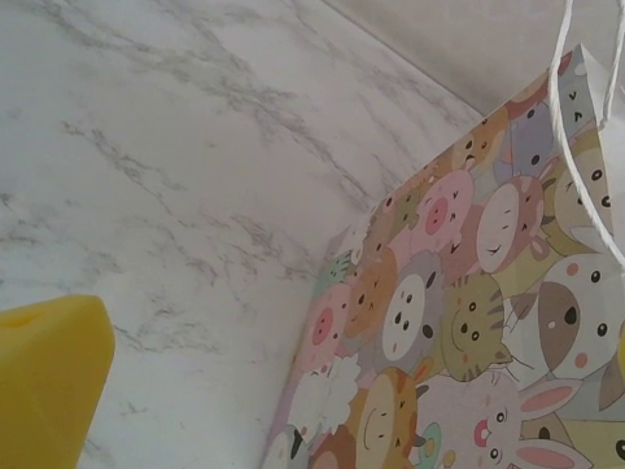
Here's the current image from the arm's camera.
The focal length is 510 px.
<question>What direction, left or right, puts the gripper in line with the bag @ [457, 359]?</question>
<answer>Aligning the TCP with the bag @ [457, 359] requires a shift to the right.</answer>
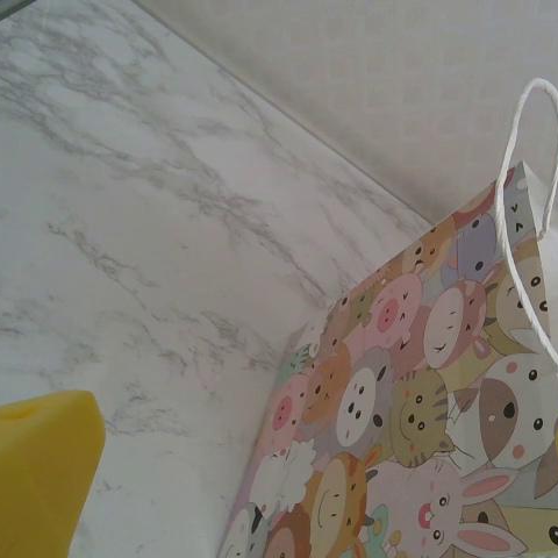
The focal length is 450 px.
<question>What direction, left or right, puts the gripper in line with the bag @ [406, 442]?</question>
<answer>Aligning the TCP with the bag @ [406, 442] requires a shift to the right.</answer>
